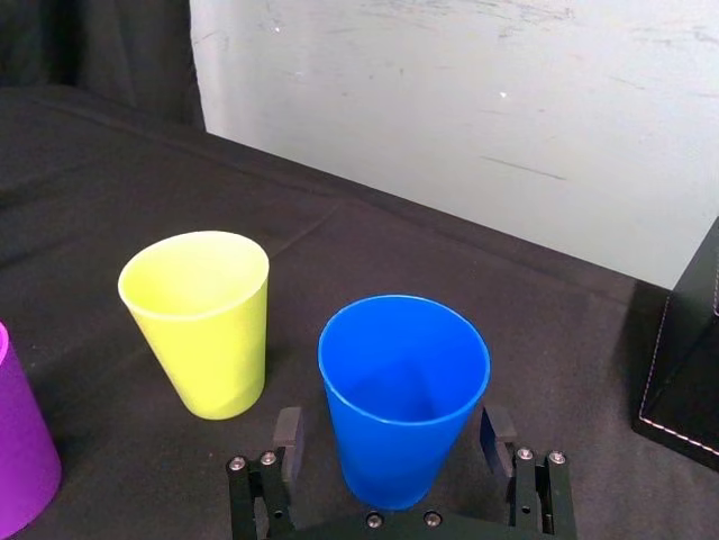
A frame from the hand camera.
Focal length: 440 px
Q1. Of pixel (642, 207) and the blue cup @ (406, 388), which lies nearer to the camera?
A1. blue cup @ (406, 388)

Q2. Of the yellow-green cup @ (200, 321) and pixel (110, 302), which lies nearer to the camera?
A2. yellow-green cup @ (200, 321)

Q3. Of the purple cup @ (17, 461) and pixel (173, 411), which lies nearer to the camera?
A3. purple cup @ (17, 461)

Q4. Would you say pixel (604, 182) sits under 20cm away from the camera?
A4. no

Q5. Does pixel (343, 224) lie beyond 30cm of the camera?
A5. yes

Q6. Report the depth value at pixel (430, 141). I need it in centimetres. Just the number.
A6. 67.2

